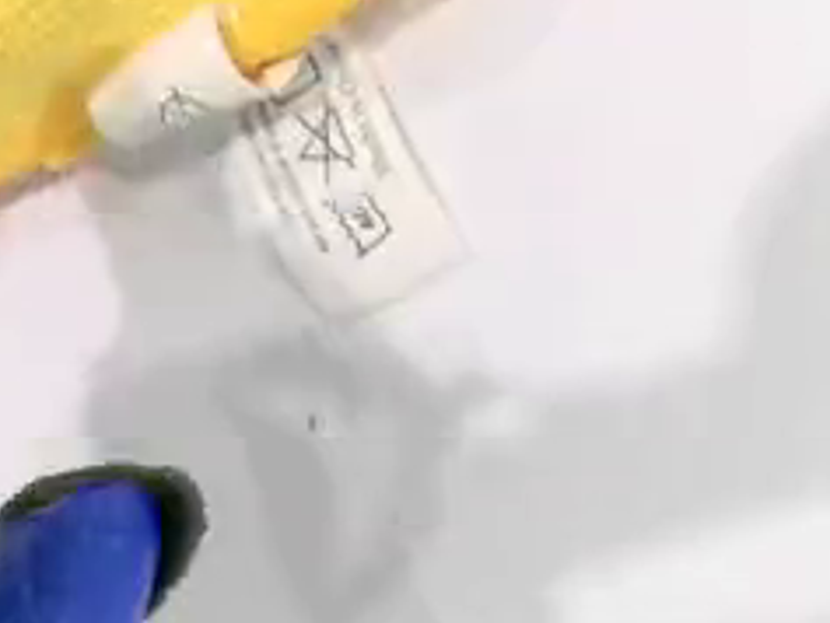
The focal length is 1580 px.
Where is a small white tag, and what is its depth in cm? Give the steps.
Location: (327, 176)
Endpoints: (278, 91), (394, 299)
Size in pixels = sqrt((394 - 278)^2 + (299 - 91)^2) = 238 px
Actual size: about 3.4 cm
Distance from the camera = focal length * actual size / size in pixels = 1580 * 3.4 / 238 = 22.6 cm
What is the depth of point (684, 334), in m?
0.206
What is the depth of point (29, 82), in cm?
21.5
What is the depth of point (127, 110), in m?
0.215
